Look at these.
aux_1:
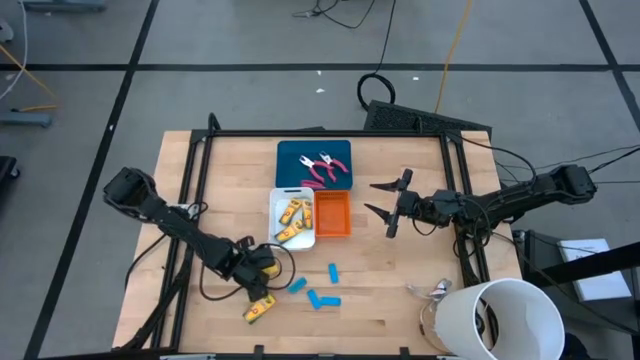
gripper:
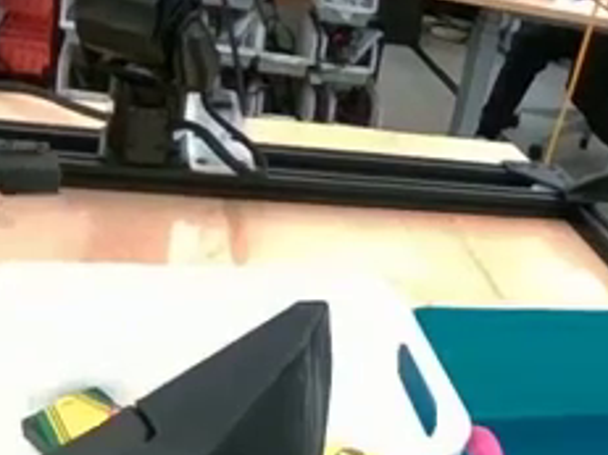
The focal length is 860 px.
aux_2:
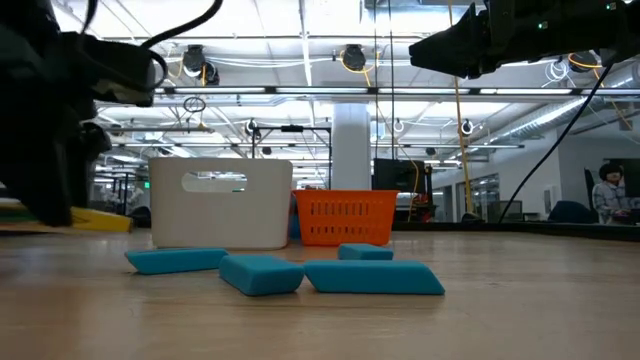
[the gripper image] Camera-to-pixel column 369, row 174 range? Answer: 72.7 cm
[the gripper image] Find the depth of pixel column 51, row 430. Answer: 38.2 cm
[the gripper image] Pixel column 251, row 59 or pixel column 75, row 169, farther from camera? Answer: pixel column 251, row 59
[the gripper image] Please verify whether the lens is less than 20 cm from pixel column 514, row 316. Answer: no
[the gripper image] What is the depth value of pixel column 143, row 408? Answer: 7.8 cm
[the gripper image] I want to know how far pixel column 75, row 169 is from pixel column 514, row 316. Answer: 35.3 cm
